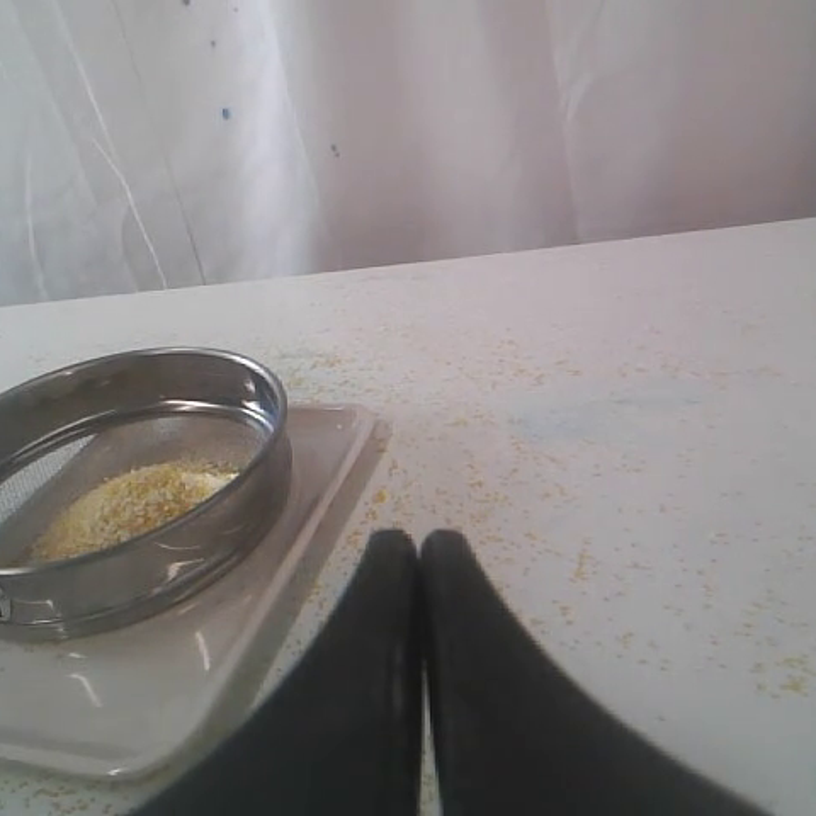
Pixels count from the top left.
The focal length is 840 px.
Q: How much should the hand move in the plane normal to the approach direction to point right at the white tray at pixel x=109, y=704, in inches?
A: Left 4.8in and down 7.1in
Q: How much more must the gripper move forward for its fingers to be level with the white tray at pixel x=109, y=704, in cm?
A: 18.4cm
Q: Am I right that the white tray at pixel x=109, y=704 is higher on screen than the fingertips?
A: No
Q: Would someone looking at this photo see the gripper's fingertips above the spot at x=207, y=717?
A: Yes
